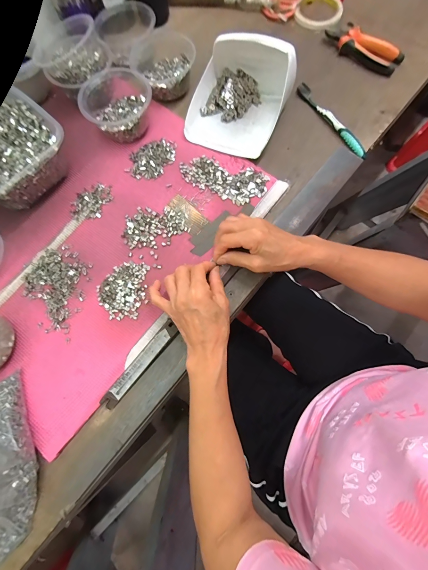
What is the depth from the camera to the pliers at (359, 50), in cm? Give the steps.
Edge pixels: (326, 29), (397, 66)
Real span parallel to the image plane ~ 15.1 cm
Apparent span = sqrt((397 - 326)**2 + (66 - 29)**2) = 80 px
Focal length ~ 270 px
Depth = focal length * real span / apparent span = 270 * 15.1 / 80 = 51.0 cm
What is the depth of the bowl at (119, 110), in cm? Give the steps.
Edge pixels: (119, 67), (119, 143)
Real span parallel to the image plane ~ 12.9 cm
Apparent span = 143 - 67 = 76 px
Depth = focal length * real span / apparent span = 270 * 12.9 / 76 = 45.8 cm
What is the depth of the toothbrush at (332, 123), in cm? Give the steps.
Edge pixels: (298, 85), (365, 156)
Real span parallel to the image plane ~ 17.3 cm
Apparent span = sqrt((365 - 298)**2 + (156 - 85)**2) = 98 px
Depth = focal length * real span / apparent span = 270 * 17.3 / 98 = 47.7 cm
